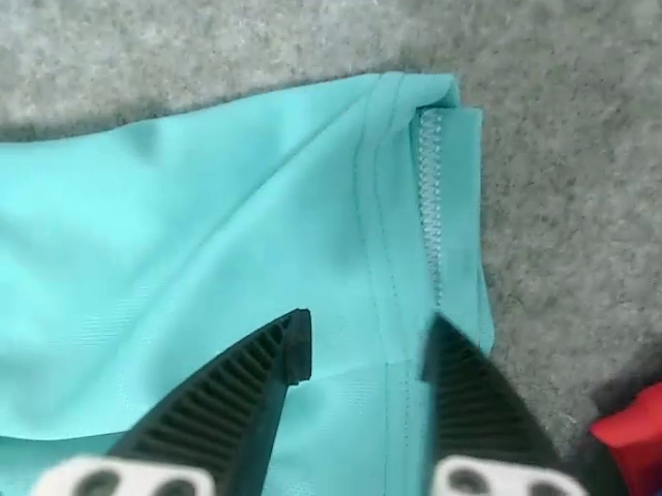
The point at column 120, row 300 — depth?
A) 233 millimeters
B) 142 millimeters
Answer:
B)
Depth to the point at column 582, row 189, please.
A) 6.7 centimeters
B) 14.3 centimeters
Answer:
B)
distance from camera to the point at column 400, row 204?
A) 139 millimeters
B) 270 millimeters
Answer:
A)
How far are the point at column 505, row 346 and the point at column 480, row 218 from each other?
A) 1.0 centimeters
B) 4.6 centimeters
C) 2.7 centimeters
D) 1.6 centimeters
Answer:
B)
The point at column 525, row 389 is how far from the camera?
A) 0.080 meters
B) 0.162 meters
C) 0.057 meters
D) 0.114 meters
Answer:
B)
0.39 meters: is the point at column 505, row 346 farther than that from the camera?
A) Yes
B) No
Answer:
B)
